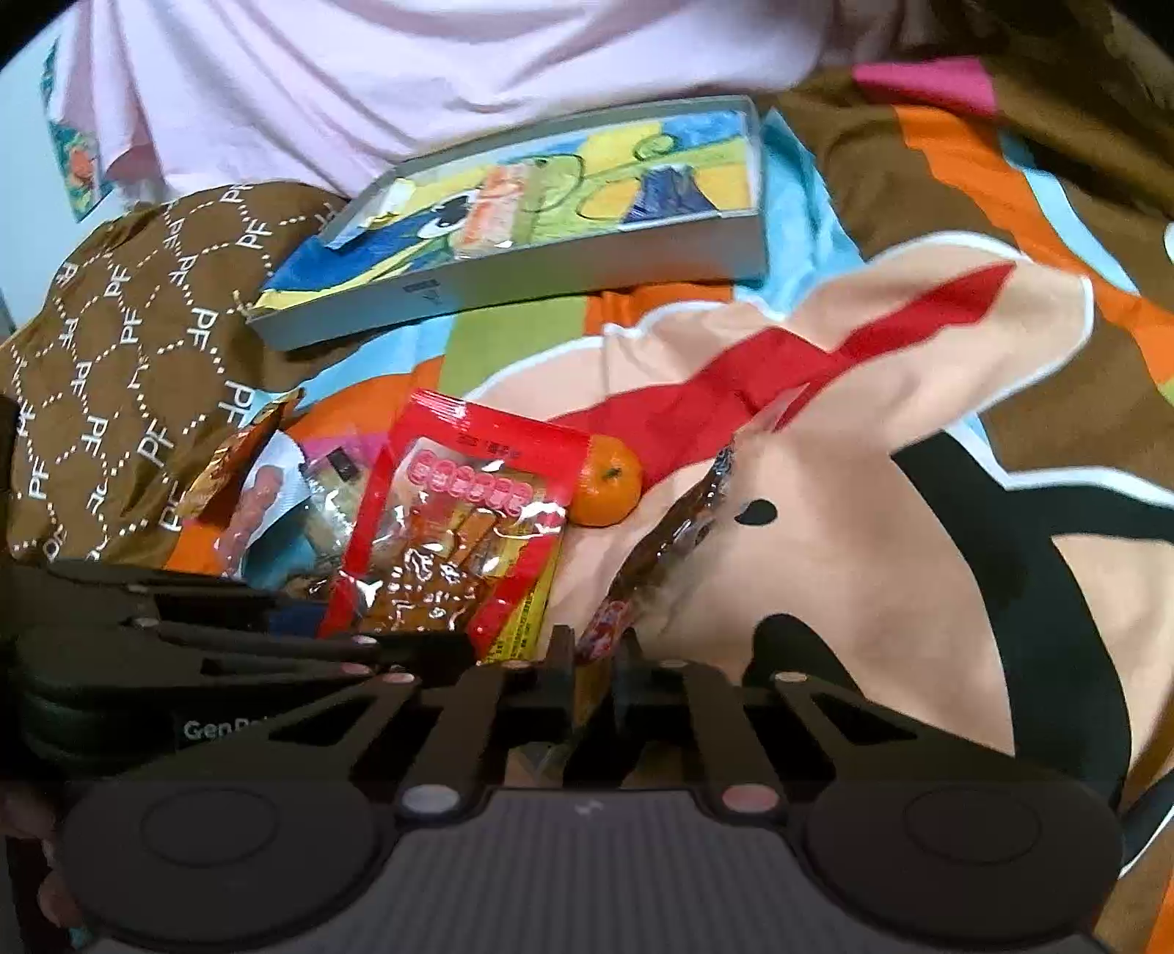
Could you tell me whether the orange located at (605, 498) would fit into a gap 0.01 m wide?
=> No.
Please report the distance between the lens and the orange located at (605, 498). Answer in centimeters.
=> 20.5 cm.
